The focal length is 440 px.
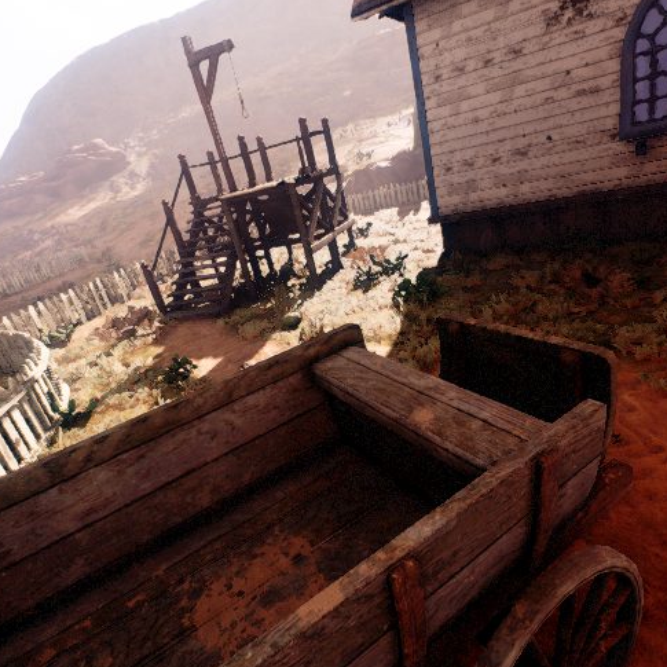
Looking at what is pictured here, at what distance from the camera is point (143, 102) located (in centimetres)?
6106

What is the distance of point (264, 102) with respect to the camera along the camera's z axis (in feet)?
156

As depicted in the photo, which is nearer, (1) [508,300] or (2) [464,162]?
(1) [508,300]

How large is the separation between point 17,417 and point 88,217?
39633mm

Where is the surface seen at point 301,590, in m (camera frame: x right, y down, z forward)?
(-0.14, 1.13, 1.89)

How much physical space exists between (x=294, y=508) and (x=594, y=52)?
881 cm

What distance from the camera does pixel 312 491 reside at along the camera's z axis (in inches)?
97.0

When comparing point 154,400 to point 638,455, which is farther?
point 154,400

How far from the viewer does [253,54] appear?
2451 inches

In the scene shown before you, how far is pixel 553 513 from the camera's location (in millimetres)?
1533

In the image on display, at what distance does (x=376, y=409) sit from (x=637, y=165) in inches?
326

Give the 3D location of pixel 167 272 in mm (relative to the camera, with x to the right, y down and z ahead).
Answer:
(-6483, -2328, 17211)

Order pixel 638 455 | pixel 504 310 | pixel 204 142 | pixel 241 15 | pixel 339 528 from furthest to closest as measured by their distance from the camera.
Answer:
1. pixel 241 15
2. pixel 204 142
3. pixel 504 310
4. pixel 638 455
5. pixel 339 528

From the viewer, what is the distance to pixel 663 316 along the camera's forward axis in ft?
16.0

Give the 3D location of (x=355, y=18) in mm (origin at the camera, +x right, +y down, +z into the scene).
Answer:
(410, -5871, 8415)

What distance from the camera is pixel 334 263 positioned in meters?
11.1

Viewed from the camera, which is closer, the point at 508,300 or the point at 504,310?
the point at 504,310

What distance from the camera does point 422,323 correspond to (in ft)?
21.0

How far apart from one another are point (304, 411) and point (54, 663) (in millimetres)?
1644

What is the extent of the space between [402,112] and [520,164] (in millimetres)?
25881

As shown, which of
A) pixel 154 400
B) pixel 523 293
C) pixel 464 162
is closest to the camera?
pixel 154 400

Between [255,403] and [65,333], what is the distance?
1084 cm

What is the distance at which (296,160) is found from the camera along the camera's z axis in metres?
32.7
